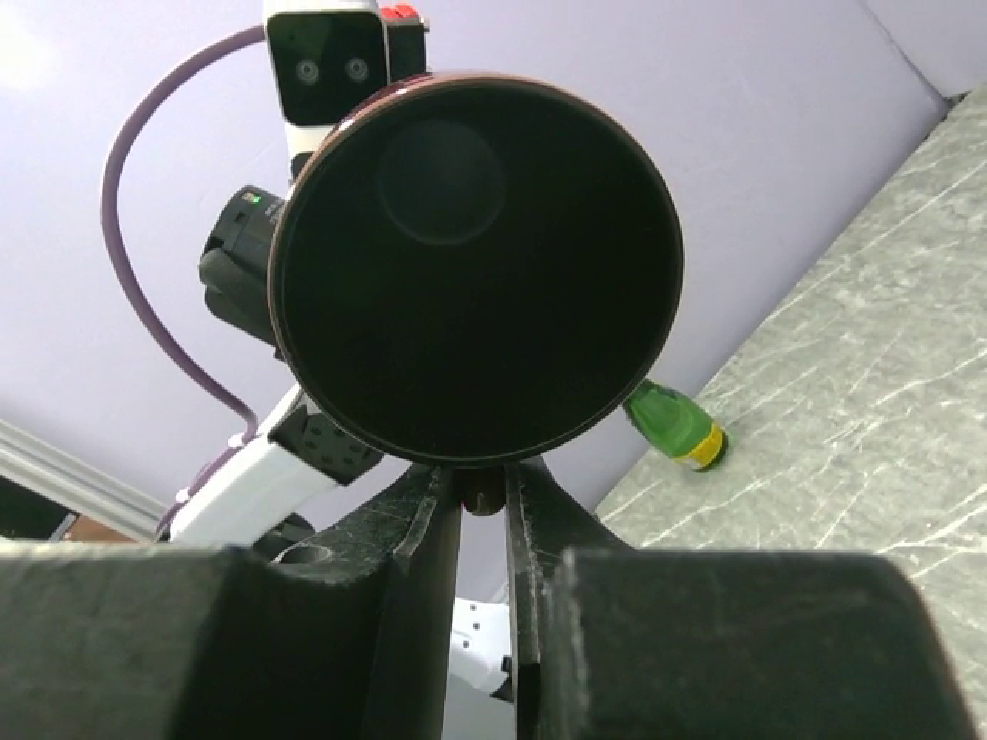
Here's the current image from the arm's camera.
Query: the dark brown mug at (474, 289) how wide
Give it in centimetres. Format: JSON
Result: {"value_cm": 7.0}
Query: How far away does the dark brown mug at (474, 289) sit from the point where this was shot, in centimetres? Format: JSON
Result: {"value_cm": 14.4}
